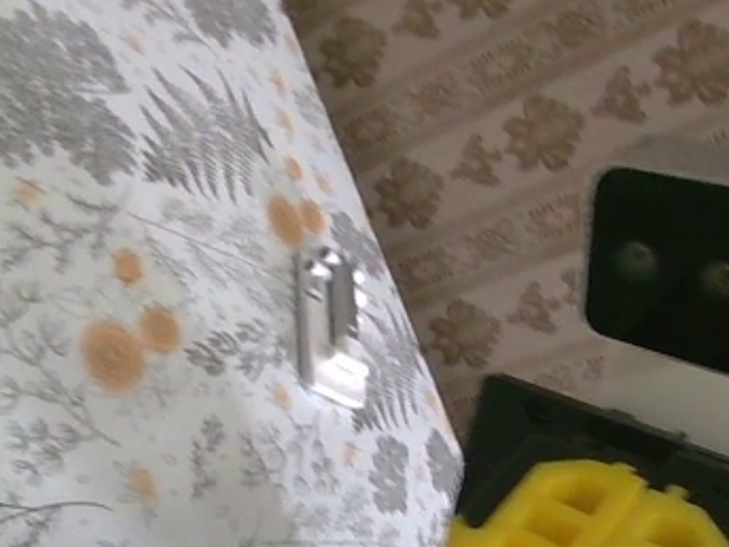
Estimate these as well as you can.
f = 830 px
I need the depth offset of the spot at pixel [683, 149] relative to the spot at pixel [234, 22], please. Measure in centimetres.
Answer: -47.7 cm.
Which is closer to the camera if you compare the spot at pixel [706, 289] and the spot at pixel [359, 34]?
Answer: The spot at pixel [706, 289].
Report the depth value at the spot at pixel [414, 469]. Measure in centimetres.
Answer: 64.6 cm.
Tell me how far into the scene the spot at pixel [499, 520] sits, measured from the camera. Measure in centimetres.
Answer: 15.0 cm.
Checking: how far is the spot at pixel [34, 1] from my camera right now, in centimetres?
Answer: 46.7 cm.
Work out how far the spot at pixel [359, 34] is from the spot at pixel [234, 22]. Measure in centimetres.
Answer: 15.7 cm.
